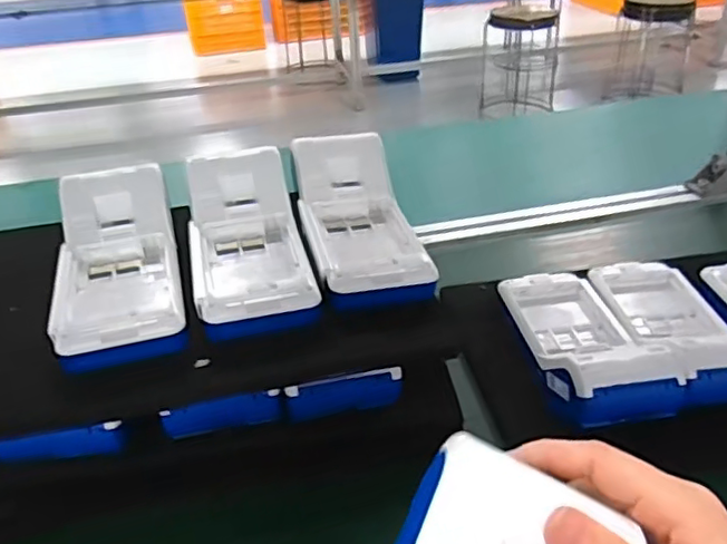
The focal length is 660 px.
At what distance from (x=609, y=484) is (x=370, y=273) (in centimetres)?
23.3

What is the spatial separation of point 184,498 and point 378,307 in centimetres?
19.9

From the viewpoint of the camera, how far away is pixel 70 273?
0.463m

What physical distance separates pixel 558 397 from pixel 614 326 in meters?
0.104

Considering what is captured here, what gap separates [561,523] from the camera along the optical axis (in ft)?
0.692

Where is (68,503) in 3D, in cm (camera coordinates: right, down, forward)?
(-20.7, 16.2, 46.3)

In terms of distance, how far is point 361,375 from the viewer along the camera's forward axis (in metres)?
0.431

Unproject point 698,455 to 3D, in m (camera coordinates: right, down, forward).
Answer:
(0.309, 0.169, 0.609)

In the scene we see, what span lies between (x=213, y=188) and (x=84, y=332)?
162 mm

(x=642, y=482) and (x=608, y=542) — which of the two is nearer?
(x=608, y=542)

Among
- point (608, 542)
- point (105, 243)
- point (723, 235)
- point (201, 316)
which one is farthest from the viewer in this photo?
point (723, 235)

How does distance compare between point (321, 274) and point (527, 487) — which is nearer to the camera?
point (527, 487)

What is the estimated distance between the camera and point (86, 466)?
1.466 feet

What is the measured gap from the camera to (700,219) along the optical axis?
81.3 cm

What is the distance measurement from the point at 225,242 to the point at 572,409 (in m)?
0.285

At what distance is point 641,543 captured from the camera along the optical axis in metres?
0.232

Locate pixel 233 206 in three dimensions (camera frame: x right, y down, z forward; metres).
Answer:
(-0.101, -0.051, 0.514)

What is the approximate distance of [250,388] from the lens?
42.3 centimetres

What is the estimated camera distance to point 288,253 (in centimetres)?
48.6

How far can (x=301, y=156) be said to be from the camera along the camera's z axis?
21.64 inches

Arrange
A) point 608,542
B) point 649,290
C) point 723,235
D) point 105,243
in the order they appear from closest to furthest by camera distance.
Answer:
point 608,542 < point 105,243 < point 649,290 < point 723,235

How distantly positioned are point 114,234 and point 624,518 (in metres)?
0.398

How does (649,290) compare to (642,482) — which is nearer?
(642,482)
